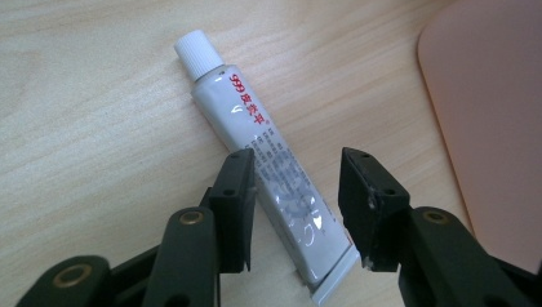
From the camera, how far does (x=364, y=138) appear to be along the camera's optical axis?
14.5cm

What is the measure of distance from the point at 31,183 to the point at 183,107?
6.5 centimetres

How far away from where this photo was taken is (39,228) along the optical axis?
0.352ft

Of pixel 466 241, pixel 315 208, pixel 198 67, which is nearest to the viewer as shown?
pixel 466 241

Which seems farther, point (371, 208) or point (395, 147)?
point (395, 147)

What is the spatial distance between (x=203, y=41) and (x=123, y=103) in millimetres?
42

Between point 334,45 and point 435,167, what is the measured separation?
89mm

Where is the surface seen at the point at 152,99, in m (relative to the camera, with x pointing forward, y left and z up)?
(0.117, 0.050, 0.023)

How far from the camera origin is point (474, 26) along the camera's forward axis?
0.383 ft

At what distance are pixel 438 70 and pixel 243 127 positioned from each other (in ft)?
0.34

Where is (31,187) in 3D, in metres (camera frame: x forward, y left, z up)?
(0.106, 0.092, -0.013)

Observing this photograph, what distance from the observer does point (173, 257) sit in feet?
0.19

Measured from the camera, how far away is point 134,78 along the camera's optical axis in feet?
0.38

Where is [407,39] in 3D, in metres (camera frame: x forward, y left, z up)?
(0.150, -0.074, 0.062)

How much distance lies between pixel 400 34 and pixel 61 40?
0.16 meters

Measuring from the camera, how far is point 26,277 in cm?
10.7

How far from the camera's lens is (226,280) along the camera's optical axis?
128 mm

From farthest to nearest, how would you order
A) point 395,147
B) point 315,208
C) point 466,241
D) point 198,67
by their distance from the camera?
point 395,147 > point 315,208 > point 198,67 > point 466,241

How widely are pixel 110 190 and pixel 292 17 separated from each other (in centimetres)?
11.2

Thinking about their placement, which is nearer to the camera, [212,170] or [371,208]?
[371,208]

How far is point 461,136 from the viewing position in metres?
0.14

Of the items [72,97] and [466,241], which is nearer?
[466,241]

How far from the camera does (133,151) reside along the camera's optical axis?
0.12 metres
